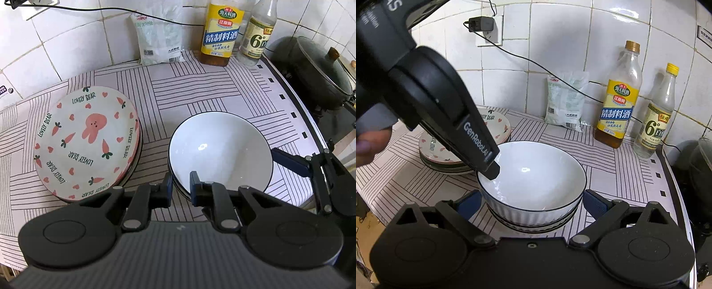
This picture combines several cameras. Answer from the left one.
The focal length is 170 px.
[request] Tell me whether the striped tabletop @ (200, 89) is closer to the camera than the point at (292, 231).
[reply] no
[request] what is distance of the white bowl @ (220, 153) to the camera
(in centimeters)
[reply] approximately 19.1 cm
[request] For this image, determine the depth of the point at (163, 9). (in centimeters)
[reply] approximately 25.9 cm
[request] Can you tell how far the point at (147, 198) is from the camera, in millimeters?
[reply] approximately 81 mm
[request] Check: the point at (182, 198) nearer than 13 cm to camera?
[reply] no
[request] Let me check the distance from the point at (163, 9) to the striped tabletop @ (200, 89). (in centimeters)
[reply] approximately 18.8 cm
